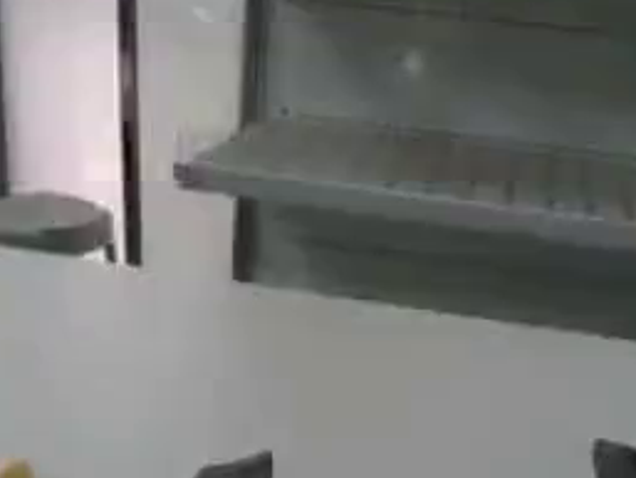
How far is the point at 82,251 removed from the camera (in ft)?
5.67

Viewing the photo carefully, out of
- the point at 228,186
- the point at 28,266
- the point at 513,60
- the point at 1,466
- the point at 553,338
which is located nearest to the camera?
the point at 1,466

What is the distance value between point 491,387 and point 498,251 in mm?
1002

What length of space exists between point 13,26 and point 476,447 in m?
1.76

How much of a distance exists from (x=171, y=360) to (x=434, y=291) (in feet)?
3.47

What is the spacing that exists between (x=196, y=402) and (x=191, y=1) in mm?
1425

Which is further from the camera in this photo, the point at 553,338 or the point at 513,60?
the point at 513,60

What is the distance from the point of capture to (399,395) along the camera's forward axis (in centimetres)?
48.3

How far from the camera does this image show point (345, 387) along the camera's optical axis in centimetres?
49.0

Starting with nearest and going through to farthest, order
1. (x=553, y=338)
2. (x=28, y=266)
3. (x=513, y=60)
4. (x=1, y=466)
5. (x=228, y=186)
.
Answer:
(x=1, y=466), (x=553, y=338), (x=28, y=266), (x=228, y=186), (x=513, y=60)

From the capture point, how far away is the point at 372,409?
46.6 cm

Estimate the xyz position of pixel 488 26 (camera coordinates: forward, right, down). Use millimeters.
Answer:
(1398, 295, -361)

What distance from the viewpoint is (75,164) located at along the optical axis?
1.98m

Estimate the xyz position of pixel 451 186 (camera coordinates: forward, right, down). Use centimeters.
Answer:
(118.1, 19.6, -7.4)

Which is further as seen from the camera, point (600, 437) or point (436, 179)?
point (436, 179)

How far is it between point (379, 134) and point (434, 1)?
243 millimetres

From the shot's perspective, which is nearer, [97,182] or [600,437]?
[600,437]

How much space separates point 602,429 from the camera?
45.3cm

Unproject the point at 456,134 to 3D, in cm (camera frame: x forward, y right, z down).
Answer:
(146.5, 25.2, -18.4)

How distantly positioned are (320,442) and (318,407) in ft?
0.12

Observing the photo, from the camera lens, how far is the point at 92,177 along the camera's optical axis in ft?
6.46

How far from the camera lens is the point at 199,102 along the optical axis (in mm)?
1822

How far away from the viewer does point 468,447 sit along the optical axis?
0.43 meters
